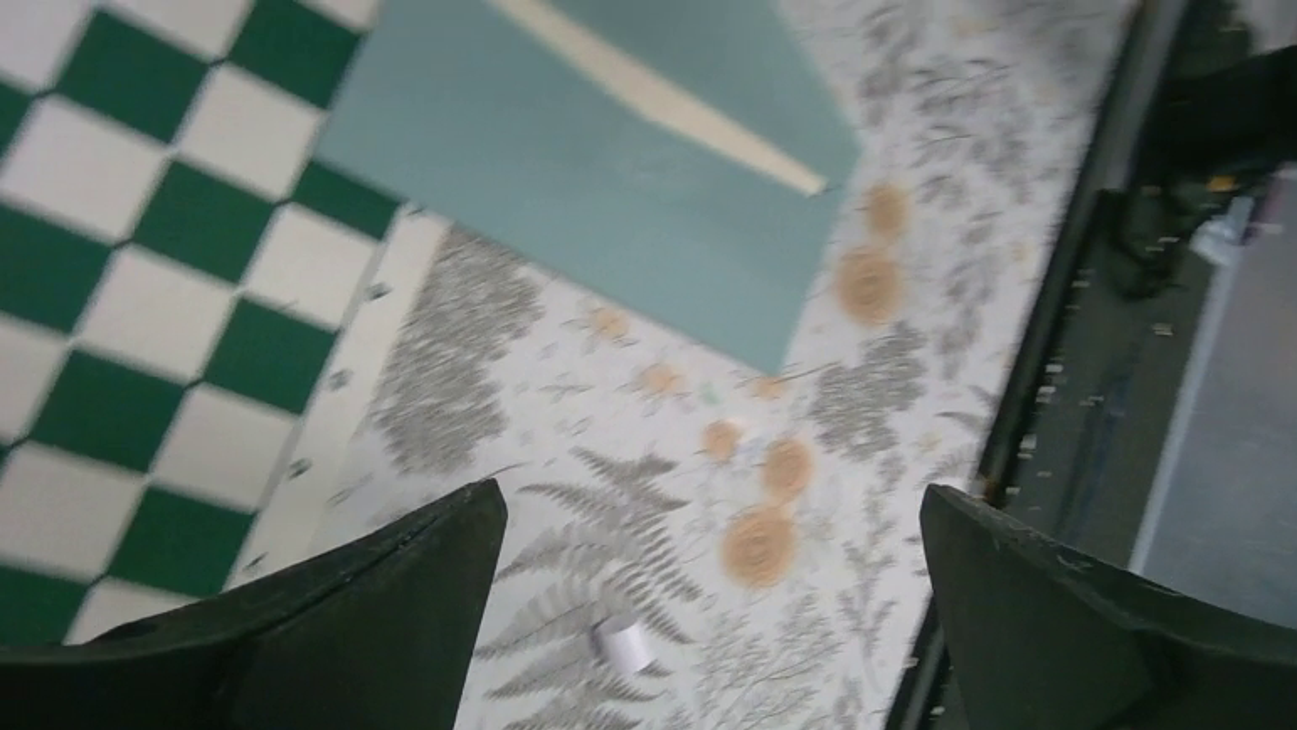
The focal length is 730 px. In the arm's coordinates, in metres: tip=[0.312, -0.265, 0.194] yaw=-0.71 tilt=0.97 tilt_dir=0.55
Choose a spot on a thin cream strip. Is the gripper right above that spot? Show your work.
Thin cream strip: at (661, 101)
Where the gripper would land: (541, 464)
Gap right in the image ≈ 0.051 m
Gap up in the image ≈ 0.164 m
Image right, in the arm's axes = (cos(yaw), sin(yaw)) = (cos(-0.71), sin(-0.71)) = (0.758, -0.652)
Image up, in the arm's axes = (-sin(yaw), cos(yaw)) = (0.652, 0.758)
Move = gap right × image right + gap up × image up = 0.051 × (0.758, -0.652) + 0.164 × (0.652, 0.758) = (0.146, 0.091) m
Goal = tip + move = (0.312, -0.265) + (0.146, 0.091) = (0.458, -0.174) m
Length of the move = √(0.146² + 0.091²) = 0.172 m
Lined up (within 0.02 m)? 0.172 ≥ 0.02, so no
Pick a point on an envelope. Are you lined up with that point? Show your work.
Envelope: at (616, 130)
Where the gripper would land: (541, 464)
Gap right in the image ≈ 0.031 m
Gap up in the image ≈ 0.148 m
Image right, in the arm's axes = (cos(yaw), sin(yaw)) = (cos(-0.71), sin(-0.71)) = (0.758, -0.652)
Image up, in the arm's axes = (-sin(yaw), cos(yaw)) = (0.652, 0.758)
Move = gap right × image right + gap up × image up = 0.031 × (0.758, -0.652) + 0.148 × (0.652, 0.758) = (0.120, 0.092) m
Goal = tip + move = (0.312, -0.265) + (0.120, 0.092) = (0.432, -0.173) m
Length of the move = √(0.120² + 0.092²) = 0.151 m
Lined up (within 0.02 m)? 0.151 ≥ 0.02, so no
